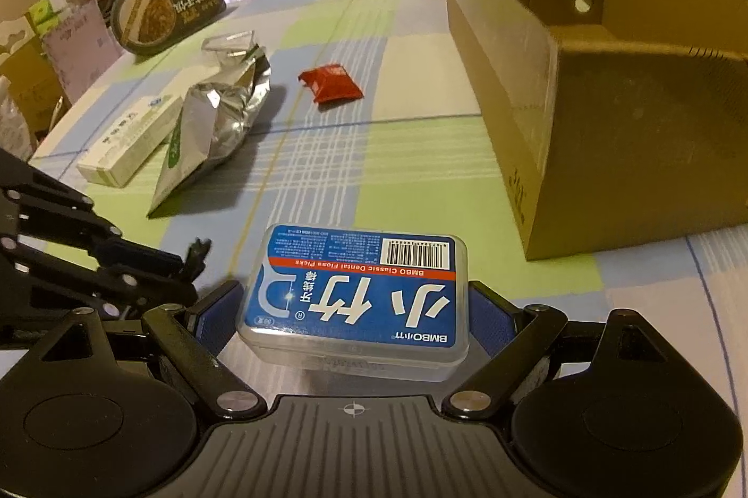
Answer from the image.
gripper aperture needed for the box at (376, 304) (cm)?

5.2

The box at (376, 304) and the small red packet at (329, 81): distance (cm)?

27.7

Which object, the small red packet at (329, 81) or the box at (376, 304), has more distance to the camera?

small red packet

